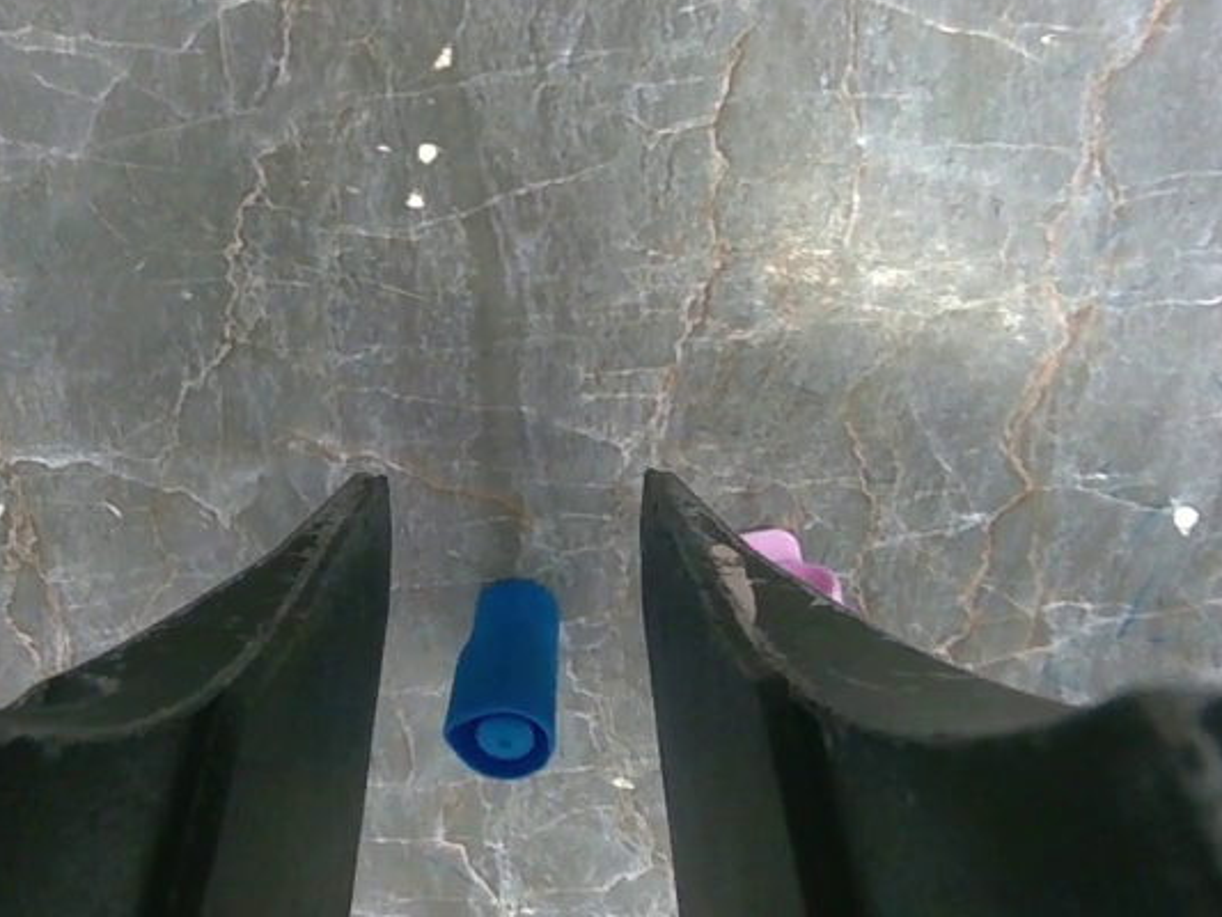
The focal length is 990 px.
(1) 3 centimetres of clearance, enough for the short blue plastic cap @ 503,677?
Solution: yes
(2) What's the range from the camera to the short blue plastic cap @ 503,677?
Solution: 0.148 metres
